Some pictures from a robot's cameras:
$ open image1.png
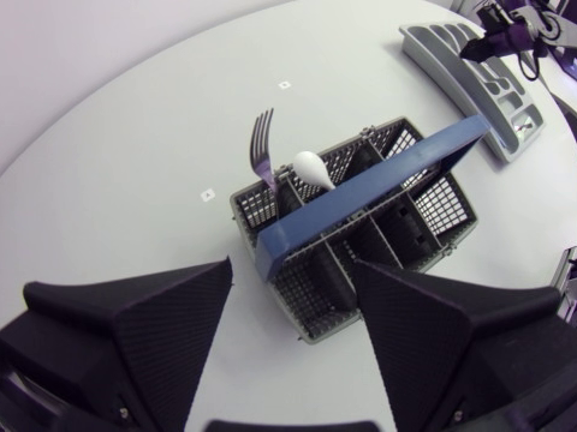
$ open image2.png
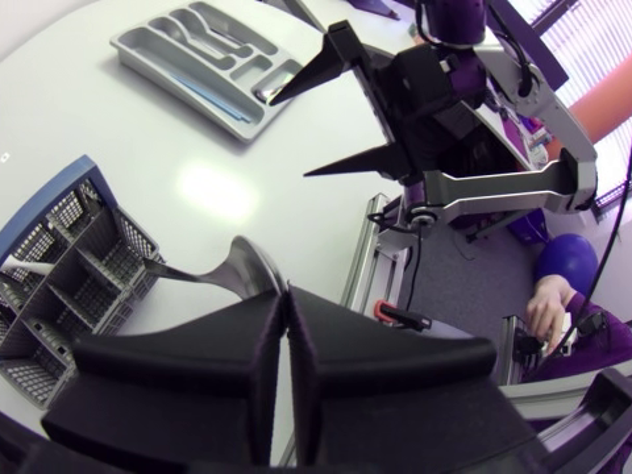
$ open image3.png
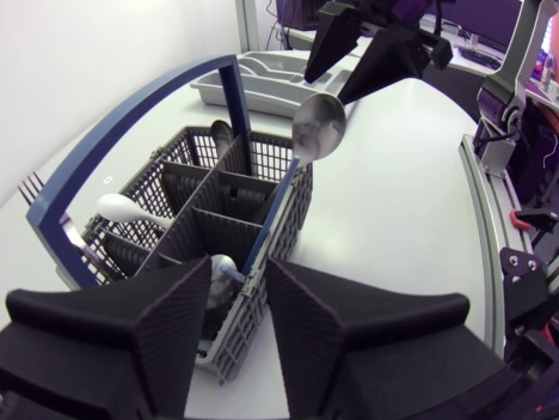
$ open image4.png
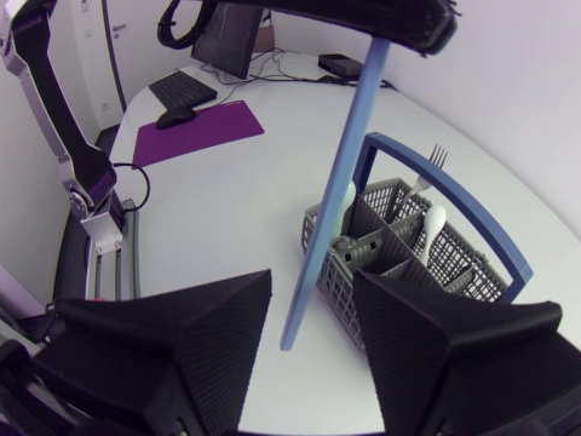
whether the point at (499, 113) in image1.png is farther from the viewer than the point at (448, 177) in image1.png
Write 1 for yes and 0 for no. 1
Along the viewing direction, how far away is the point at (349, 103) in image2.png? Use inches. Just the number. 26.6
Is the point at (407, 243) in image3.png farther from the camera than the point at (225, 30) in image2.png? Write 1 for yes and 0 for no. 0
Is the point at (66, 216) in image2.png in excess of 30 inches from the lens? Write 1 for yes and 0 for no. 0
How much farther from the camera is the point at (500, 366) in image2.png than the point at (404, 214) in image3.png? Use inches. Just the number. 7.3
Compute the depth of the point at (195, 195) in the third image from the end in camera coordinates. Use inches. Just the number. 16.5
